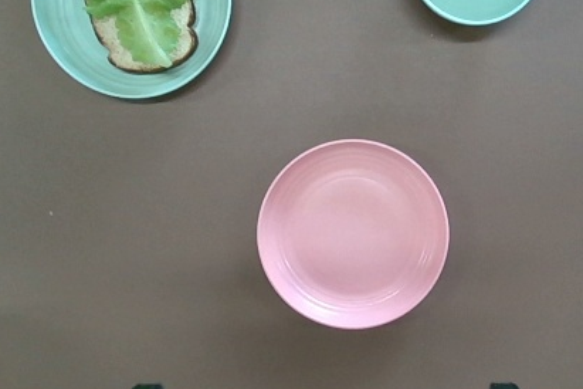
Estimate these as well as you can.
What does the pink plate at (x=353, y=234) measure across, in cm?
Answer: 19.5cm
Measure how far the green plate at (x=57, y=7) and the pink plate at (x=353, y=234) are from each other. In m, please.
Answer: 0.384m
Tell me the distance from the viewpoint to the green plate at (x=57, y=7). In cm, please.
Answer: 55.7cm
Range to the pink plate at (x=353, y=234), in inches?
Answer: 23.3in
